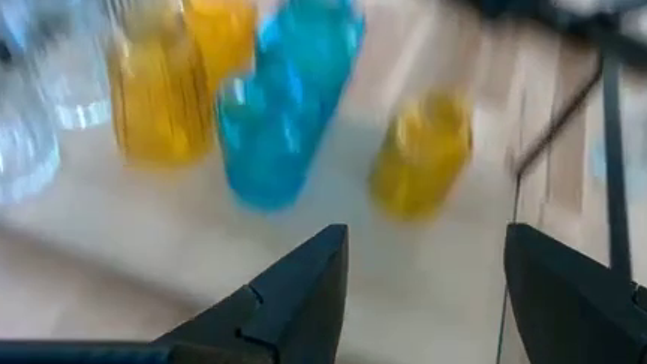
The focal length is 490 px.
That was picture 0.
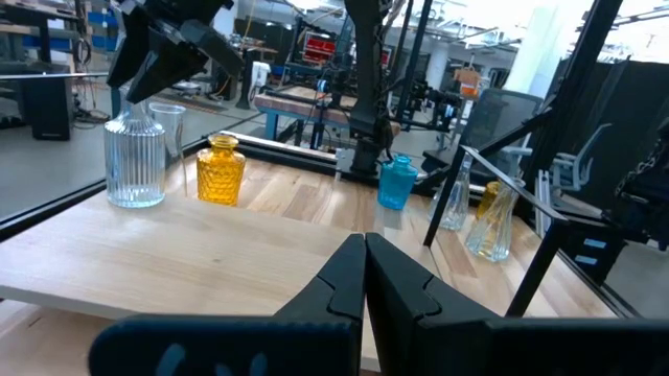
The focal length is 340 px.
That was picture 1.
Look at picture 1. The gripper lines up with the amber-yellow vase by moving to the left.
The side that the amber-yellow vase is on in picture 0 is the right.
